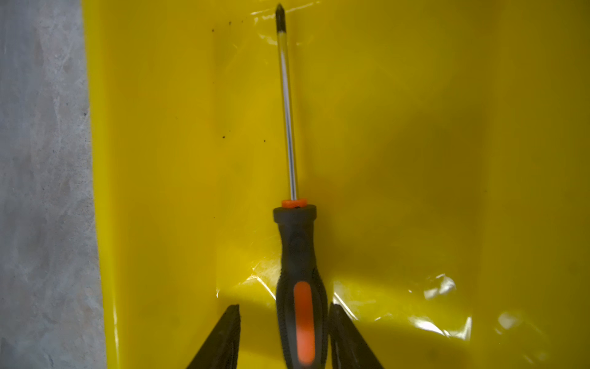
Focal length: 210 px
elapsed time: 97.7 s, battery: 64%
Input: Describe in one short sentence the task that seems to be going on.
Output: A gripper seems to be picking up or putting down a screwdriver in a yellow bin.
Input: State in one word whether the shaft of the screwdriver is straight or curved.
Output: Straight
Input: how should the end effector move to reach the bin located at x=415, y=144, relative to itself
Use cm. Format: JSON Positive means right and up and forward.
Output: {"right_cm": 7.0, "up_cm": 6.1, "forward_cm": 4.8}
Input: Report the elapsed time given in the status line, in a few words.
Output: 97.7 s
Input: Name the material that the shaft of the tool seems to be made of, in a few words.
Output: Shiny metal
